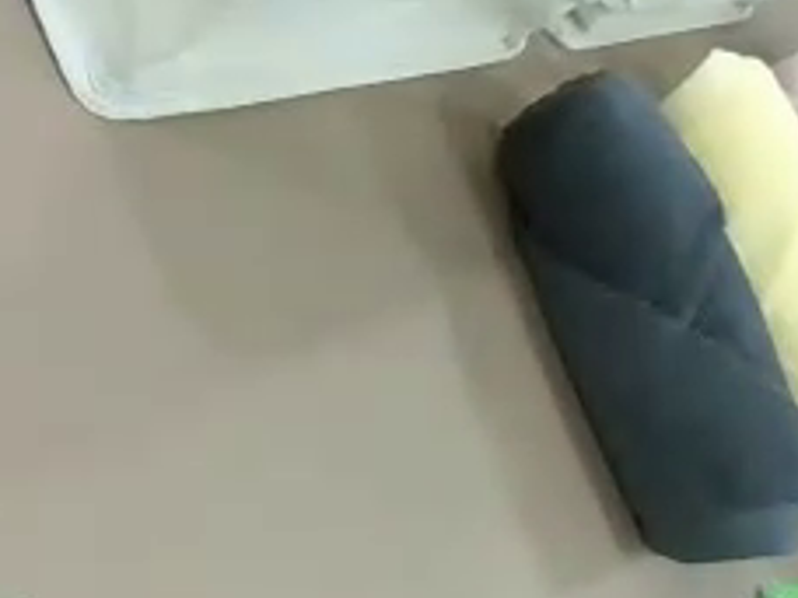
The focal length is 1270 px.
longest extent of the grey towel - 214 millimetres
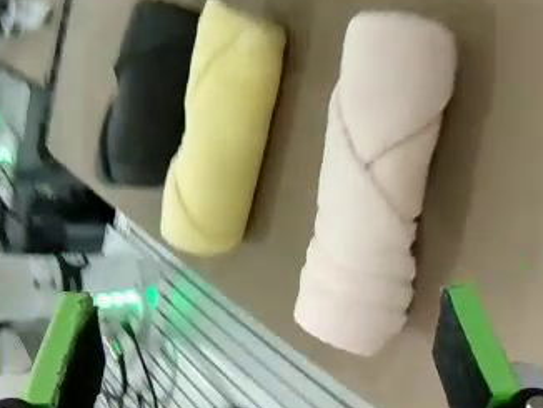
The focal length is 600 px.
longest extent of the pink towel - 215 millimetres
